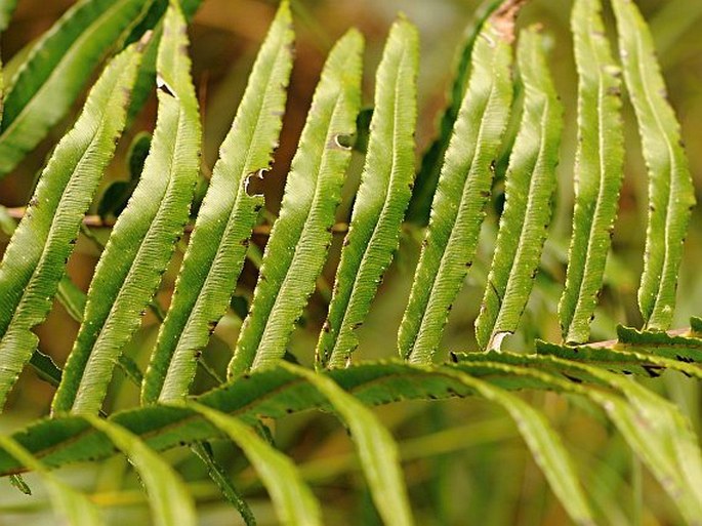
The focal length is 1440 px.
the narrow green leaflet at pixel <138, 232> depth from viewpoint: 35.0 cm.
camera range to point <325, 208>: 36.2 cm.
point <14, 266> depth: 34.2 cm.
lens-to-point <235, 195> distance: 35.9 cm.
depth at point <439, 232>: 36.9 cm.
